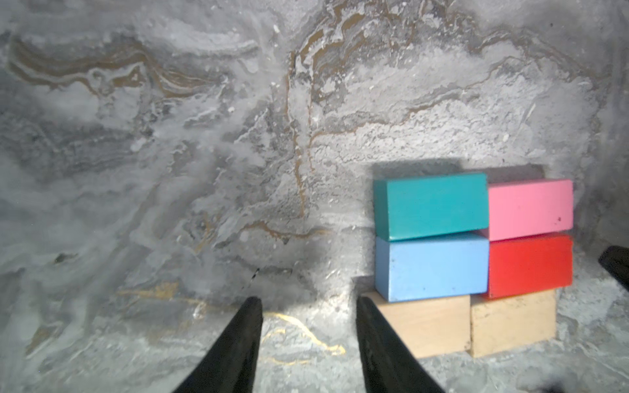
Not the length, the width: how wide is the teal block at (430,204), in cm? Roughly is fine. Say it as you would aloud.
three centimetres

How long is the teal block at (430,204) at its longest point, in cm? Roughly is fine. Say it as you would aloud.
six centimetres

How long do you think the blue block at (430,267) is, in cm? Roughly is fine. Say it as you would aloud.
six centimetres

how wide the blue block at (430,267) is, in cm? Roughly is fine. Say it as you would aloud.
three centimetres

Please compute the straight-line distance between the teal block at (430,204) and the blue block at (430,267). (in cm) Roughly is fine. Say it as you would aloud.
three centimetres

